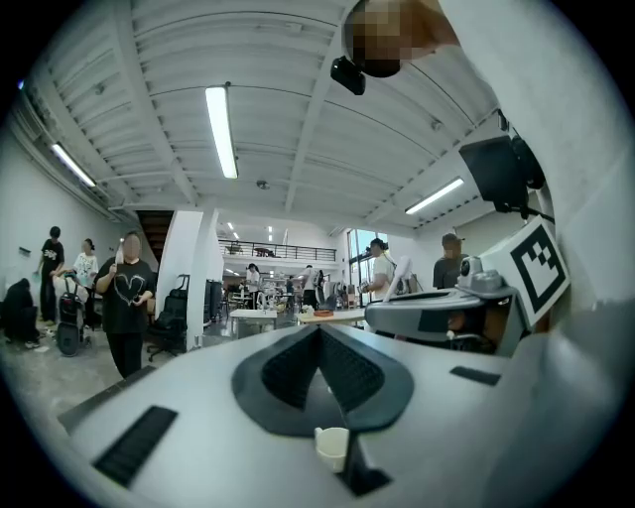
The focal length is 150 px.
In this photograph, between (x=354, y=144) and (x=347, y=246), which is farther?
(x=347, y=246)

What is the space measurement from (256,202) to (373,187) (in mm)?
2157

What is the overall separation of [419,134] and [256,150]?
1.966 meters

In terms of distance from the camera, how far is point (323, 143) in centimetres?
153.4

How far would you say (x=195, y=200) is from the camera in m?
2.384

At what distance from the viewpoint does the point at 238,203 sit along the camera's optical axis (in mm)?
2639

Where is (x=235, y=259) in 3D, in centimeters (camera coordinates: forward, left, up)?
(344.1, 202.2, -14.2)

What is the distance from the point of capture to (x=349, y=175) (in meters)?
1.990

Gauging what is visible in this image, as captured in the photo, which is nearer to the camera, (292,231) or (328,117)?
(328,117)

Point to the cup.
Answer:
[333,445]

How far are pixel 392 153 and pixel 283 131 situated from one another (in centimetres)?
131.9

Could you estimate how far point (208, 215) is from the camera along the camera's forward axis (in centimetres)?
244.1

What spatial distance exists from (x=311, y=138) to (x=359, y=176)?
88.0 cm

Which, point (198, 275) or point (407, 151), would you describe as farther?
point (198, 275)

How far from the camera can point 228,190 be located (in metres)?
2.464

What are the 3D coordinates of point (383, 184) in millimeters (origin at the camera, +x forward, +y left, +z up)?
(2064, -1012, 1069)

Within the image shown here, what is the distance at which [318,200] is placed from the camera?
8.788ft

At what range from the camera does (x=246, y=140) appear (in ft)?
4.907
